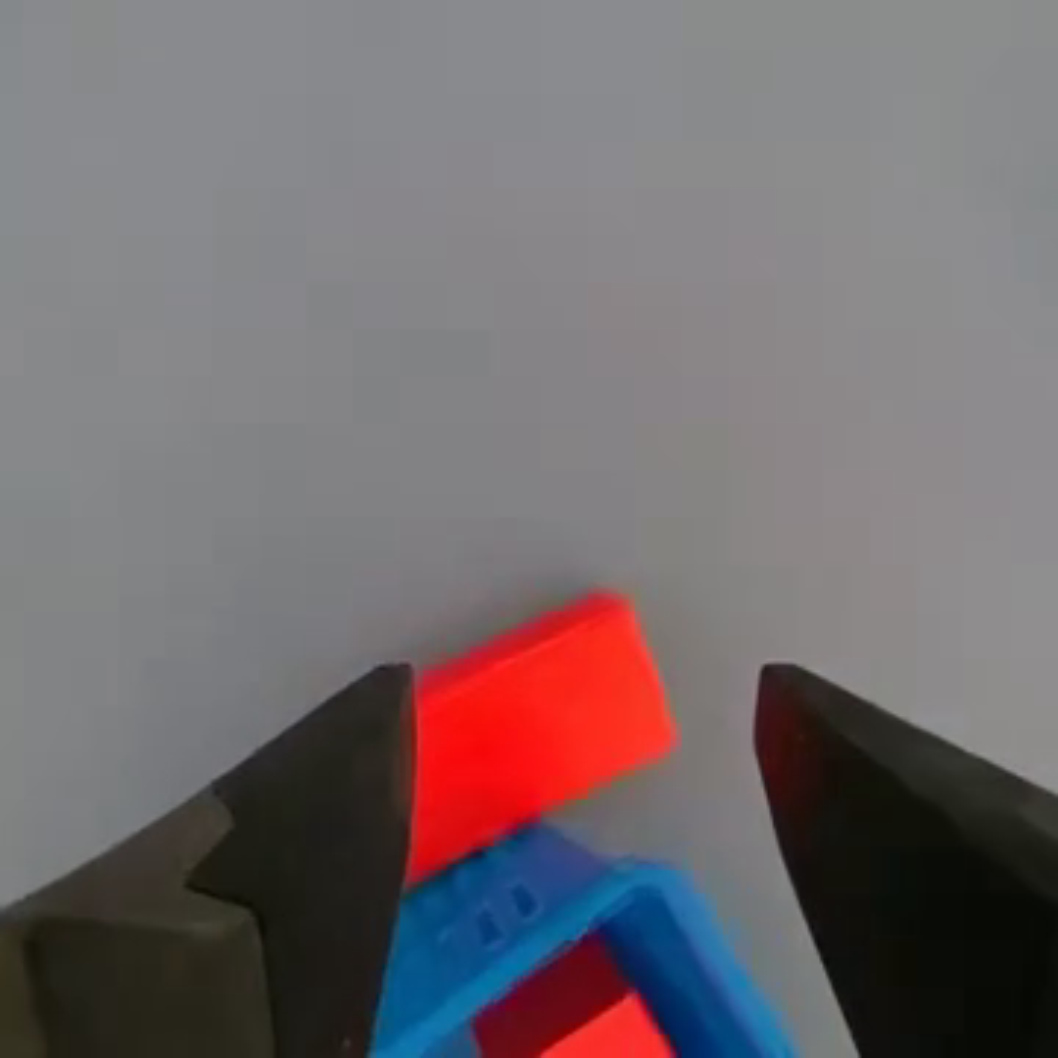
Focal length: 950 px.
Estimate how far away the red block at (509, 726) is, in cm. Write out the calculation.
Real size ≈ 3.3 cm
Edges: (472, 654), (551, 808)
Size in pixels = √((551 − 472)² + (808 − 654)²) = 173 px
Distance from the camera = focal length × real size / size in pixels = 950 × 3.3 / 173 = 18.1 cm
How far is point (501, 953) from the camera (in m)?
0.14
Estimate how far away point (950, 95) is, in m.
0.20
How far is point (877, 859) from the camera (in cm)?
7.7
